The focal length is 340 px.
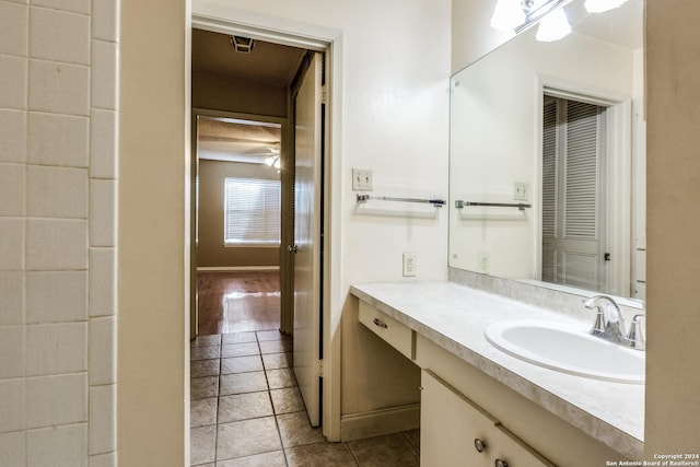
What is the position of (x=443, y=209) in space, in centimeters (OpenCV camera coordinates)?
(53, -14, 192)

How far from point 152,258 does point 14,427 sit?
0.33 meters

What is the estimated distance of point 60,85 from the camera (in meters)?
0.56

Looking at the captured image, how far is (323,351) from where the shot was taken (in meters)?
1.79

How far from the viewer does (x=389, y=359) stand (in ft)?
5.95

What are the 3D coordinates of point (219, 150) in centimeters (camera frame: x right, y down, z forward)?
(-246, -156, 639)

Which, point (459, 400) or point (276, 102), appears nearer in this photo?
point (459, 400)

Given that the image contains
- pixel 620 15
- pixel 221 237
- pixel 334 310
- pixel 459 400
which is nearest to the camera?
pixel 459 400

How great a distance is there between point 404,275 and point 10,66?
161 cm

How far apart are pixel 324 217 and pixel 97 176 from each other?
3.92 ft

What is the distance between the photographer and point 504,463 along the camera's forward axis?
0.80 m

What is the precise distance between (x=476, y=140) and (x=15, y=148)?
1771 millimetres

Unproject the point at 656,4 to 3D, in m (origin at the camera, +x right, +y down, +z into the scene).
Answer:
(0.38, -0.28, 0.42)

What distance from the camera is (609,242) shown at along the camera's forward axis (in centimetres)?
119

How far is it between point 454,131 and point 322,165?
0.77 m

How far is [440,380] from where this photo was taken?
1.08m

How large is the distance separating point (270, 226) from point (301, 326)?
237 inches

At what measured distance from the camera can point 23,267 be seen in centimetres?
55

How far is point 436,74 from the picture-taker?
1.90 metres

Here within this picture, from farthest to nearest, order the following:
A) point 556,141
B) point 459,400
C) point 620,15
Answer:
point 556,141
point 620,15
point 459,400

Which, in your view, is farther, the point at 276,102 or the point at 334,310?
the point at 276,102

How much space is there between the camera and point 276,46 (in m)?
2.55

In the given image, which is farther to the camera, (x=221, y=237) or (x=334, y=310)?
(x=221, y=237)
